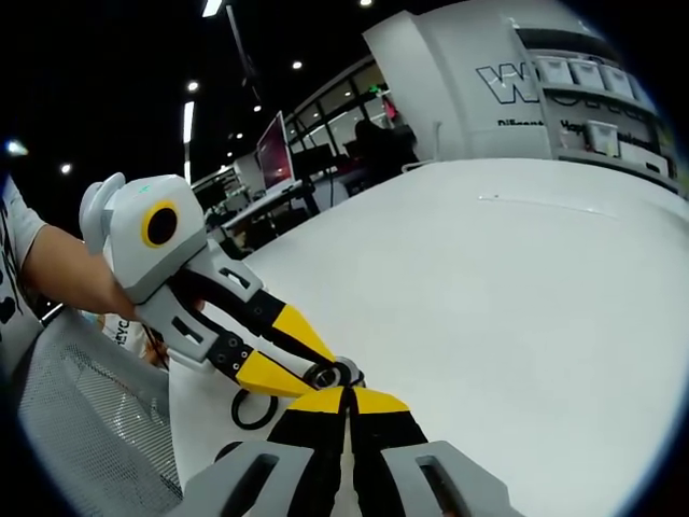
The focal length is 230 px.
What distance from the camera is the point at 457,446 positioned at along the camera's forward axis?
83mm

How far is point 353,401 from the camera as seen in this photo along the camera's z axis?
93 millimetres

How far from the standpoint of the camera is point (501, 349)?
120mm

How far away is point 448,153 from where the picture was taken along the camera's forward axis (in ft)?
5.961

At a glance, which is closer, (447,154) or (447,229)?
(447,229)

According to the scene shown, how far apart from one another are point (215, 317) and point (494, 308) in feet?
1.168

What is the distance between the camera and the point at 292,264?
0.373 m

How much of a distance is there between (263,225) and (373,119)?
227.7 centimetres

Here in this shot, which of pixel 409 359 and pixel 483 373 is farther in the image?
pixel 409 359

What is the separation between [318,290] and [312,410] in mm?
195

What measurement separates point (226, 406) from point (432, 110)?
8.067 ft

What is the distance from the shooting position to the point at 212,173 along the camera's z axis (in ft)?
13.374

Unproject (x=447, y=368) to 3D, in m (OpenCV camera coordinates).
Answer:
(0.064, 0.061, 0.127)

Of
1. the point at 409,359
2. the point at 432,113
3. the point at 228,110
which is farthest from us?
the point at 228,110

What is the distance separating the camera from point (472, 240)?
0.807 feet

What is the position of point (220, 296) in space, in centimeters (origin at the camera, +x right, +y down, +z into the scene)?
(-8.7, 1.6, 13.9)

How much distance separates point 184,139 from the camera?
2403 millimetres
